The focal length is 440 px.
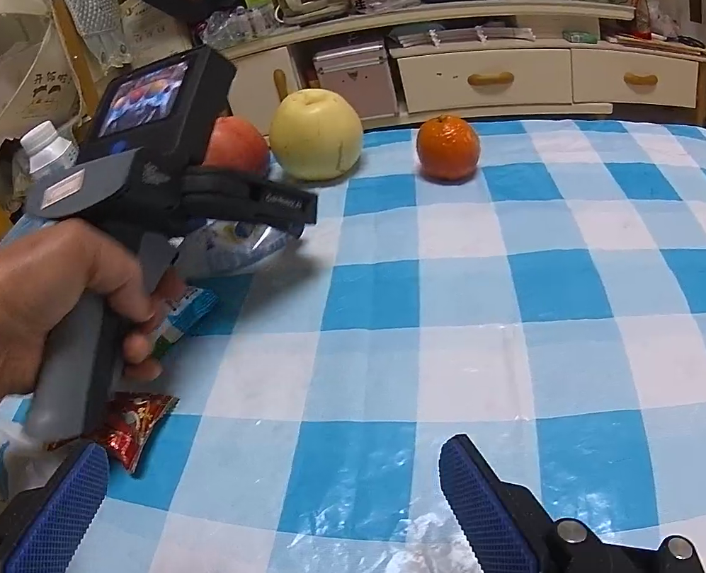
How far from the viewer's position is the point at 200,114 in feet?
0.66

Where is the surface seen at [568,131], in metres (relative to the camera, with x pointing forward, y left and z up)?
(0.368, -0.214, 0.151)

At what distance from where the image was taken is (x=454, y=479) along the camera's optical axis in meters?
0.10

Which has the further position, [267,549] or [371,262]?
[371,262]

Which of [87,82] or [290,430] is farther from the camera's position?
[87,82]

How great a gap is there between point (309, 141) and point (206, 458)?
250 mm

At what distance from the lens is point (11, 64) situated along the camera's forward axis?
101.2 cm

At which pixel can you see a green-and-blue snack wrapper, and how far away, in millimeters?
(186, 313), 261 millimeters

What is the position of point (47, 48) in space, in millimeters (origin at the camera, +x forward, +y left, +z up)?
(939, 876, 765)

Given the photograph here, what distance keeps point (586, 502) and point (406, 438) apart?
8.8cm

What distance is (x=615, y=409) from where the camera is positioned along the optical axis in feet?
0.57

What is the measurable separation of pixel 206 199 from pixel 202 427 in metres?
0.12

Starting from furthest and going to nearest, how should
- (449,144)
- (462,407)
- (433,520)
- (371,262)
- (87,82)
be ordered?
(87,82), (449,144), (371,262), (462,407), (433,520)

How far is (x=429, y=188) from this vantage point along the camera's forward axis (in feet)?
1.09

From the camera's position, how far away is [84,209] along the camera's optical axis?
158mm

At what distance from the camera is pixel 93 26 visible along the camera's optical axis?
104.7 centimetres

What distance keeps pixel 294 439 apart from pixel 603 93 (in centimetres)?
146.5

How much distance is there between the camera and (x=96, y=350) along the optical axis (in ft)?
0.55
